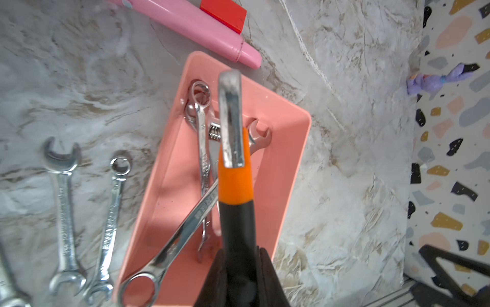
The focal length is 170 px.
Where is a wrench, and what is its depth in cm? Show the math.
Location: (101, 284)
Opposite edges: (98, 291), (125, 157)
Span in pixels = sqrt((125 - 98)**2 + (291 - 157)**2) = 137 px
True span ~ 16.3 cm
Distance = focal length * true span / span in pixels = 170 * 16.3 / 137 = 20.2 cm
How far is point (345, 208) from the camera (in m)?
0.367
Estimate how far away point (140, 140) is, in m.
0.223
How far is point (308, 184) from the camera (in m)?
0.326
